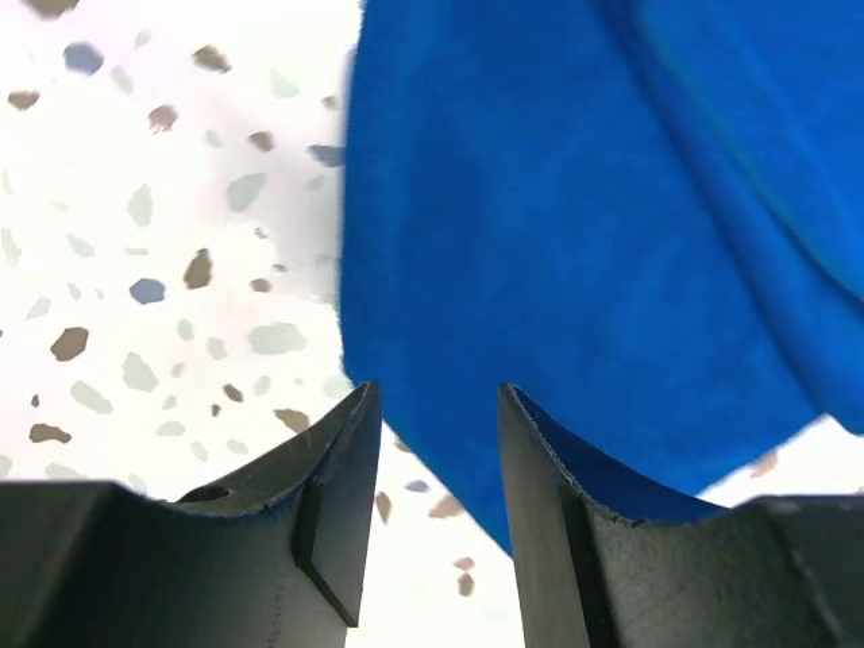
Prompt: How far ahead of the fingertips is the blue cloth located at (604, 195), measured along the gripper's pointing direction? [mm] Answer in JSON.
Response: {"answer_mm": 115}

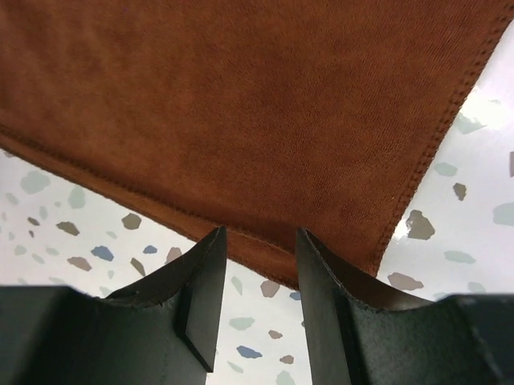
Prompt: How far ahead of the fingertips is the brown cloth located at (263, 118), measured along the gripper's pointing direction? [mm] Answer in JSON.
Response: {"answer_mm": 59}

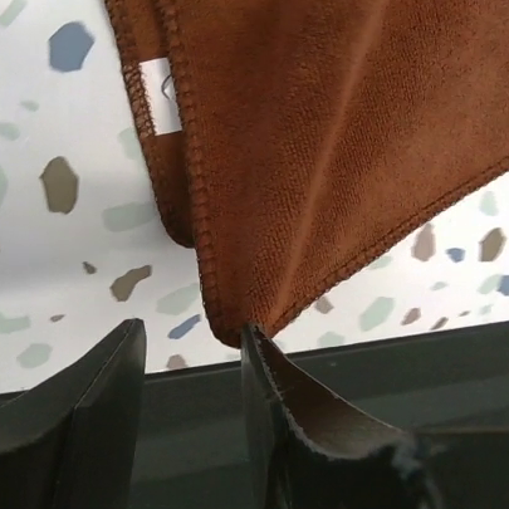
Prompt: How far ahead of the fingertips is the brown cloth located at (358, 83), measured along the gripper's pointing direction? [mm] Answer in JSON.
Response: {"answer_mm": 77}

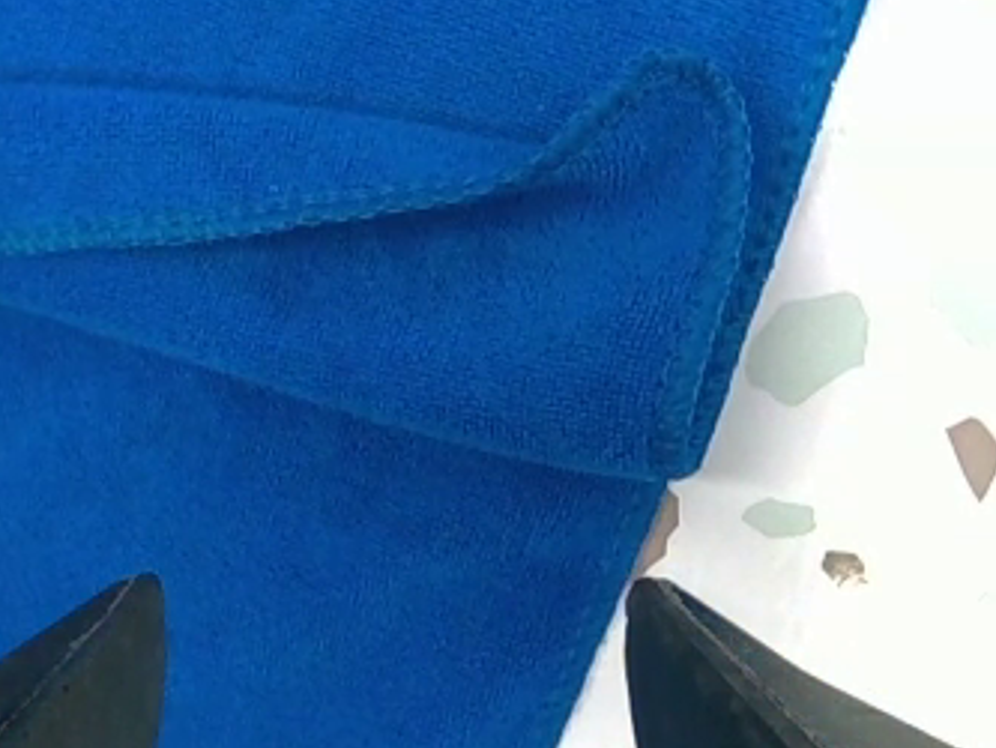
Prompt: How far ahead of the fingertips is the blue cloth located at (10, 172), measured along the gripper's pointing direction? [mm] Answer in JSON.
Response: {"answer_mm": 92}

